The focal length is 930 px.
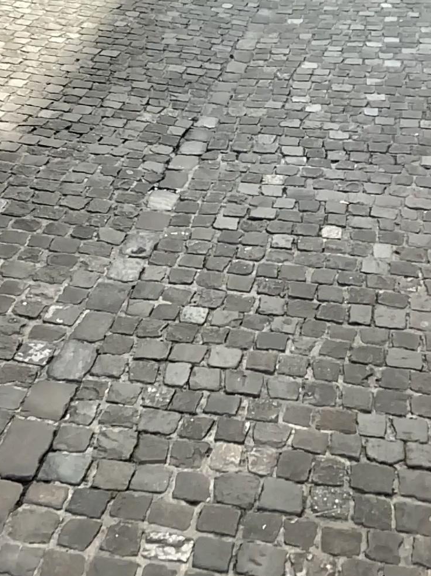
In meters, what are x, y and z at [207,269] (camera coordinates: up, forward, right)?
(0.06, 3.10, -0.03)

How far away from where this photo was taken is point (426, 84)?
14.9ft

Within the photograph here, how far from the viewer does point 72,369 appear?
2.62 meters

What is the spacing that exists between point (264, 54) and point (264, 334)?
99.4 inches

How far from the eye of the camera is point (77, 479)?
2.25 metres

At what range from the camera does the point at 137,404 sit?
250 cm

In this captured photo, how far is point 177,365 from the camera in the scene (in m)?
2.65

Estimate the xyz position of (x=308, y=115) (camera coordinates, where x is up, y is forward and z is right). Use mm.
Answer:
(793, 4236, 429)

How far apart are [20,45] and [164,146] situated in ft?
4.70

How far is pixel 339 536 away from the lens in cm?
211

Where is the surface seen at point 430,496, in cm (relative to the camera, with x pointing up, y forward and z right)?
(-49, 221, 51)

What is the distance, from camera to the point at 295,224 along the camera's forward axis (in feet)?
11.0

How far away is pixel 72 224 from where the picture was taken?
3322 millimetres

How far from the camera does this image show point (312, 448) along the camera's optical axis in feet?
7.72
